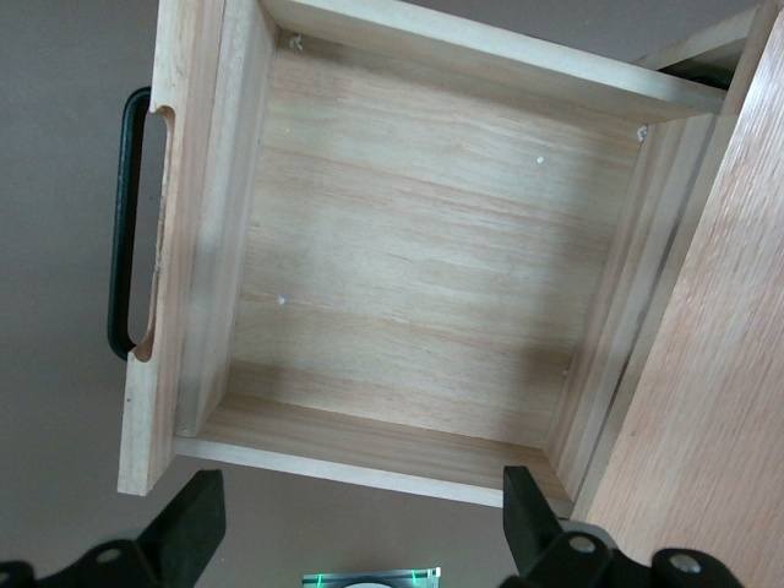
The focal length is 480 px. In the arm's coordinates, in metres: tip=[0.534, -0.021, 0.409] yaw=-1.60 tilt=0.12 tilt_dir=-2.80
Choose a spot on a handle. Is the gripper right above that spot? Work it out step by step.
Handle: at (131, 135)
Where the gripper would land: (366, 298)
Gap right in the image ~ -0.128 m
Gap up in the image ~ 0.114 m
Image right, in the arm's axes = (cos(yaw), sin(yaw)) = (cos(-1.60), sin(-1.60)) = (-0.029, -1.000)
Image up, in the arm's axes = (-sin(yaw), cos(yaw)) = (1.000, -0.029)
Move = gap right * image right + gap up * image up = -0.128 * (-0.029, -1.000) + 0.114 * (1.000, -0.029) = (0.118, 0.125) m
Target = tip + move = (0.534, -0.021) + (0.118, 0.125) = (0.652, 0.104) m
Length of the move = sqrt(0.118**2 + 0.125**2) = 0.172 m
Lined up (within 0.02 m)? 0.172 >= 0.02, so no
